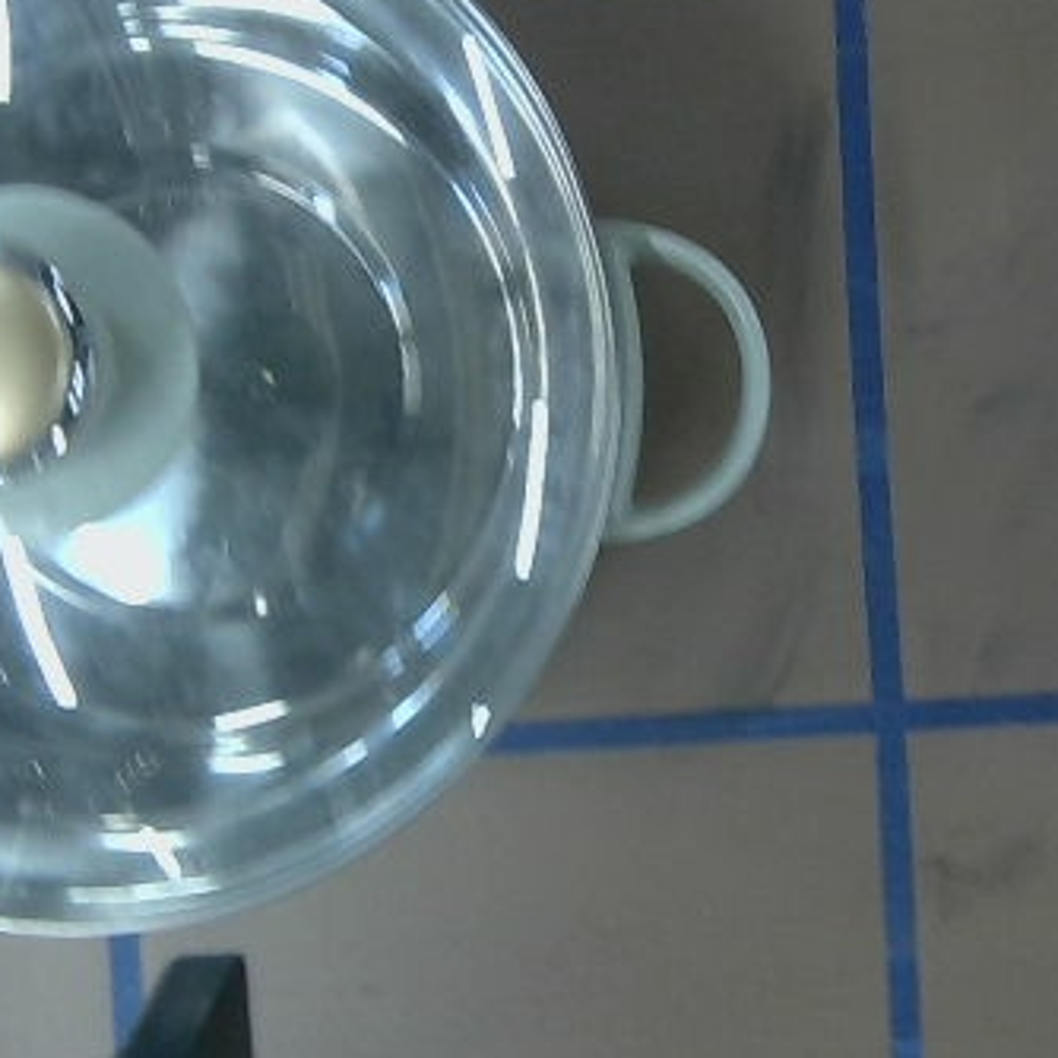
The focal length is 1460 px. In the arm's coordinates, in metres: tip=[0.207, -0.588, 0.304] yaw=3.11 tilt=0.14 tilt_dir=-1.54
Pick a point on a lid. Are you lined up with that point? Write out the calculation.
Lid: pixel (87, 432)
Going straight down, the gripper lands at: (630, 667)
Offset right in the picture ≈ -0.105 m
Offset up in the picture ≈ 0.067 m
Picture right, in the arm's axes = (cos(yaw), sin(yaw)) = (cos(3.11), sin(3.11)) = (-1.000, 0.032)
Picture up, in the arm's axes = (-sin(yaw), cos(yaw)) = (-0.032, -1.000)
Move = offset right × picture right + offset up × picture up = -0.105 × (-1.000, 0.032) + 0.067 × (-0.032, -1.000) = (0.103, -0.070) m
Goal = tip + move = (0.207, -0.588) + (0.103, -0.070) = (0.310, -0.658) m
Distance to move = √(0.103² + (-0.070)²) = 0.125 m
Lined up (within 0.02 m)? 0.125 ≥ 0.02, so no
